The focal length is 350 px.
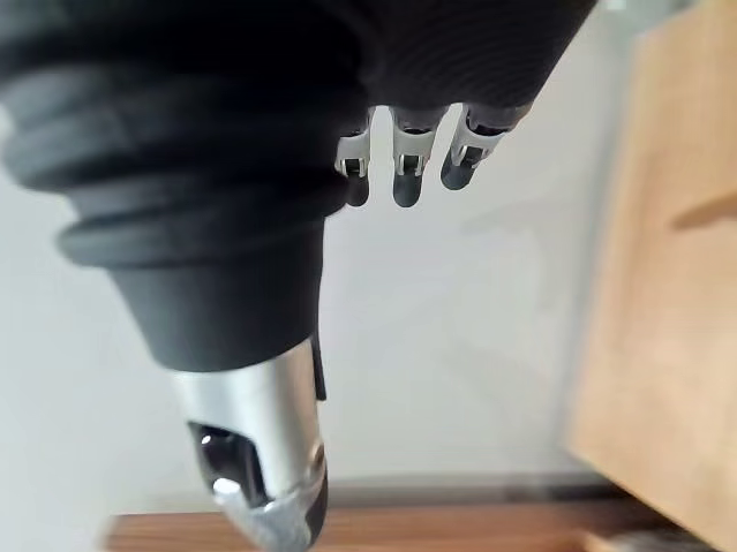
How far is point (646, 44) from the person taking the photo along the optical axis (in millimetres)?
207

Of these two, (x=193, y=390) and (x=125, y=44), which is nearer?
(x=125, y=44)

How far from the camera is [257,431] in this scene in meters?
0.06

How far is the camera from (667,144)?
198 mm

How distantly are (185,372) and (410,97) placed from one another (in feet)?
0.25

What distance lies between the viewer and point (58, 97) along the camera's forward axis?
4.4 centimetres

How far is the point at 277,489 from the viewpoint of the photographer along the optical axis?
68 millimetres

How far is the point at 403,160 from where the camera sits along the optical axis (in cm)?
15.9

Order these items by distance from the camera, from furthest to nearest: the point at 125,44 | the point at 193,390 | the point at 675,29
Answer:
the point at 675,29, the point at 193,390, the point at 125,44

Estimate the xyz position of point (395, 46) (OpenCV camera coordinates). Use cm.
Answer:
(0.5, -4.1, 6.5)

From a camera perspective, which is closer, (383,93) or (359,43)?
(359,43)

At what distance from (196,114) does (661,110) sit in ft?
0.83

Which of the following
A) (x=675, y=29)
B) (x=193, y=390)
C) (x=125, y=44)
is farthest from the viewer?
(x=675, y=29)

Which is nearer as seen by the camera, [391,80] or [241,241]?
[241,241]

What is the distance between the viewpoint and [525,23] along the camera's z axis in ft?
0.21

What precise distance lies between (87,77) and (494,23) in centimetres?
6.5

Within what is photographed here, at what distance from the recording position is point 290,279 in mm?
61

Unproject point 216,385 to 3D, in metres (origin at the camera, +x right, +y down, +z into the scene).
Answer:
(-0.027, 0.019, 0.060)

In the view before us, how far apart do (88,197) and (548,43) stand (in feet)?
0.28

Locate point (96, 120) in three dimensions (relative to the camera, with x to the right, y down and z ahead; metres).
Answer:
(-0.035, -0.020, 0.045)

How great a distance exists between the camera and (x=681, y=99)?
0.622 ft

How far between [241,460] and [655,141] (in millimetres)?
259
